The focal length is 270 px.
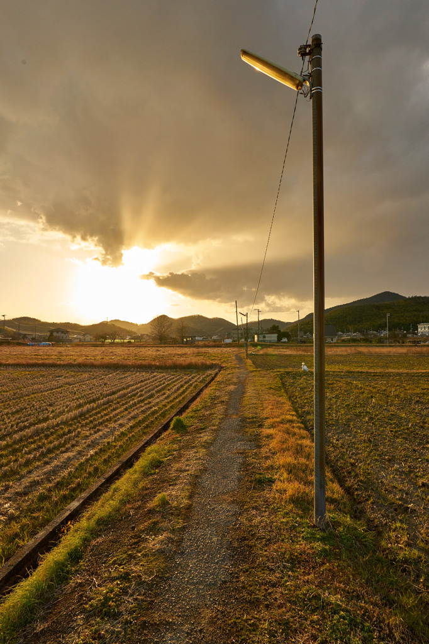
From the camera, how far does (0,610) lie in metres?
3.91

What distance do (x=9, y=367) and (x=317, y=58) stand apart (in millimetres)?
43806

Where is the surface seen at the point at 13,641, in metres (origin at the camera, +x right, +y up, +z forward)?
(-2.61, -4.15, 3.51)

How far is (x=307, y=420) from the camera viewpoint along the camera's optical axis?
12.9 m

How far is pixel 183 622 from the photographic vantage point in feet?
11.8

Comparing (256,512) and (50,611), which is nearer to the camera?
(50,611)

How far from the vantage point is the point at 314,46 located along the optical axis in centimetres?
534

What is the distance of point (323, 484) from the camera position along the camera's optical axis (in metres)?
5.38

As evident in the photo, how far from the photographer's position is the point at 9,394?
19.3 m

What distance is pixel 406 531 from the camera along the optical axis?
5.49 m

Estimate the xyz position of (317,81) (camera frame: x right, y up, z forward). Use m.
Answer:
(2.04, 4.78, 5.38)

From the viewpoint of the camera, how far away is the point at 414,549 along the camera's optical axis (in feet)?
16.4

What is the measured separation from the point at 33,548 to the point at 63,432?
7168mm

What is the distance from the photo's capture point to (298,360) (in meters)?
45.5

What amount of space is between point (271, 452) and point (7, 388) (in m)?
21.9

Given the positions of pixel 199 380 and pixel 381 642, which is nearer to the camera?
pixel 381 642

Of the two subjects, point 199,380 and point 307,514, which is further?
point 199,380

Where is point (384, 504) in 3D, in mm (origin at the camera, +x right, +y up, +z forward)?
(4046, -4331, 6434)

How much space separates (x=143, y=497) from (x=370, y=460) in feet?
23.3

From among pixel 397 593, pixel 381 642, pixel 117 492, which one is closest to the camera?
pixel 381 642

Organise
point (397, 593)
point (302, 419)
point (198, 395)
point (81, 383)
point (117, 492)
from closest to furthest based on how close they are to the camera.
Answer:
point (397, 593), point (117, 492), point (302, 419), point (198, 395), point (81, 383)

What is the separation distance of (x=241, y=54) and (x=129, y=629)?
9678 millimetres

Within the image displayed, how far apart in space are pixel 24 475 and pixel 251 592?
765 cm
